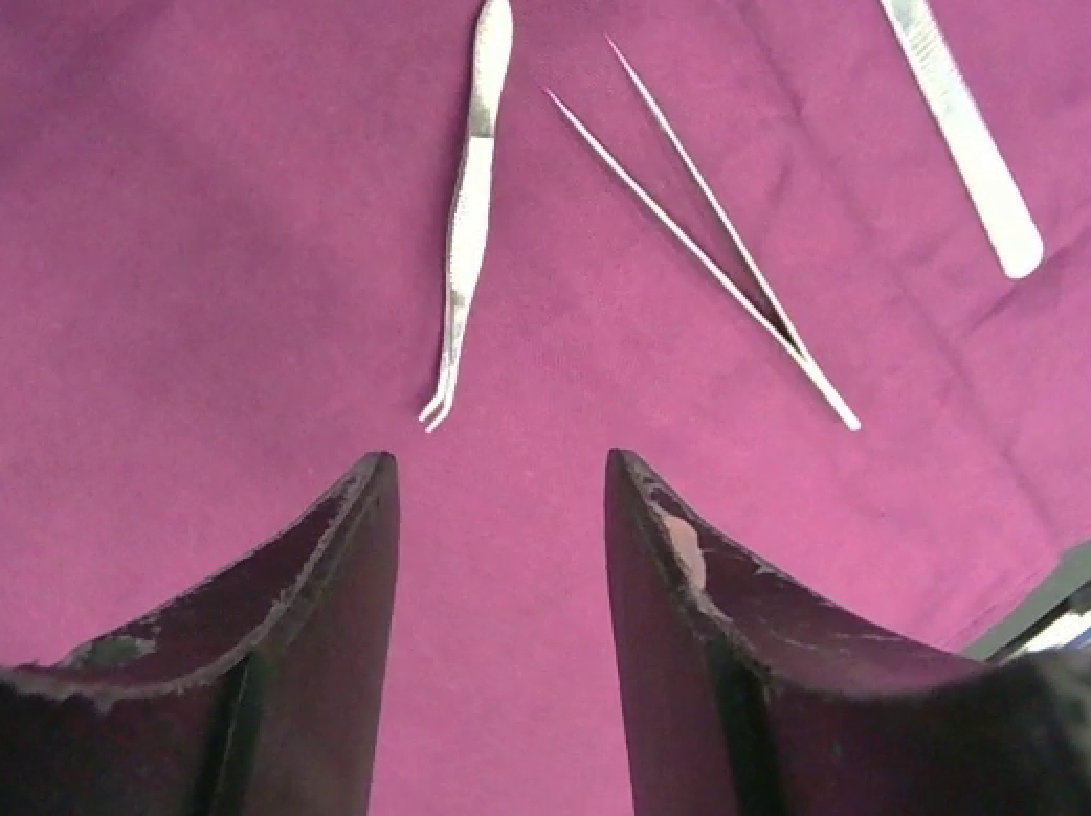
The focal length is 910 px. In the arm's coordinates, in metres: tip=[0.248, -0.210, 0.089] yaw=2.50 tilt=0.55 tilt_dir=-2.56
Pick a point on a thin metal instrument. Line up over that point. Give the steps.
Thin metal instrument: at (493, 42)
Where the gripper would land: (436, 326)
Error right in the picture ≈ 0.014 m
Error up in the picture ≈ 0.065 m
Picture right, in the arm's axes = (cos(yaw), sin(yaw)) = (cos(2.50), sin(2.50)) = (-0.801, 0.598)
Picture up, in the arm's axes = (-sin(yaw), cos(yaw)) = (-0.598, -0.801)
Move = error right × picture right + error up × picture up = 0.014 × (-0.801, 0.598) + 0.065 × (-0.598, -0.801) = (-0.050, -0.044) m
New position = tip + move = (0.248, -0.210) + (-0.050, -0.044) = (0.198, -0.254) m
Distance to move = √((-0.050)² + (-0.044)²) = 0.067 m
Lined up before moving (within 0.02 m)? 0.067 ≥ 0.02, so no
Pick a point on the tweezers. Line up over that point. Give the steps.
Tweezers: at (775, 323)
Where the gripper would land: (436, 326)
Error right in the picture ≈ 0.091 m
Error up in the picture ≈ -0.007 m
Picture right, in the arm's axes = (cos(yaw), sin(yaw)) = (cos(2.50), sin(2.50)) = (-0.801, 0.598)
Picture up, in the arm's axes = (-sin(yaw), cos(yaw)) = (-0.598, -0.801)
Move = error right × picture right + error up × picture up = 0.091 × (-0.801, 0.598) + (-0.007) × (-0.598, -0.801) = (-0.069, 0.060) m
New position = tip + move = (0.248, -0.210) + (-0.069, 0.060) = (0.179, -0.150) m
Distance to move = √((-0.069)² + 0.060²) = 0.091 m
Lined up before moving (within 0.02 m)? 0.091 ≥ 0.02, so no
